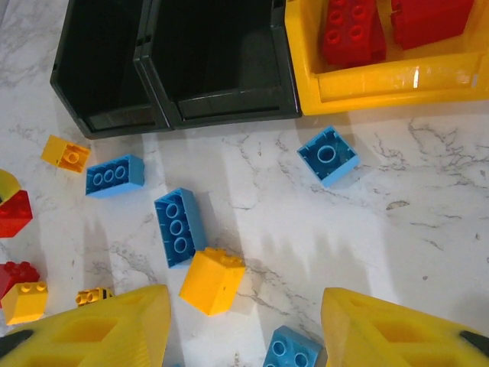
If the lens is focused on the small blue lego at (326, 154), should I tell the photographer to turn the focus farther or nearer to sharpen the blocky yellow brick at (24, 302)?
farther
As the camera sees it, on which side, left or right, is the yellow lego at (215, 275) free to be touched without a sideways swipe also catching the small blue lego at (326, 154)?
left
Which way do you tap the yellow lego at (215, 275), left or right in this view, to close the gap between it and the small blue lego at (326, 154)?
right
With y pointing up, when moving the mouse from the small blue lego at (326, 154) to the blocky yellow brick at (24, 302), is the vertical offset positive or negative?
negative
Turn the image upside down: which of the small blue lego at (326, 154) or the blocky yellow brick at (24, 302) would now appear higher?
the blocky yellow brick
